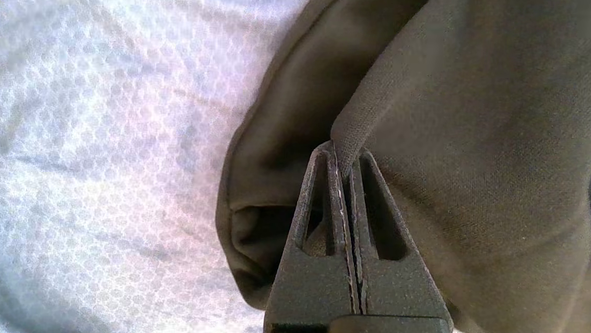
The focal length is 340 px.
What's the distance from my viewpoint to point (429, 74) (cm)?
16.4
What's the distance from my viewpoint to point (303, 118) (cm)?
18.4
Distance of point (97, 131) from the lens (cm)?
19.2
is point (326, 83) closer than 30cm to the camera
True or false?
True
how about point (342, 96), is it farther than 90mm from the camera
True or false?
True
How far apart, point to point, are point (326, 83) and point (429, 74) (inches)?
2.1
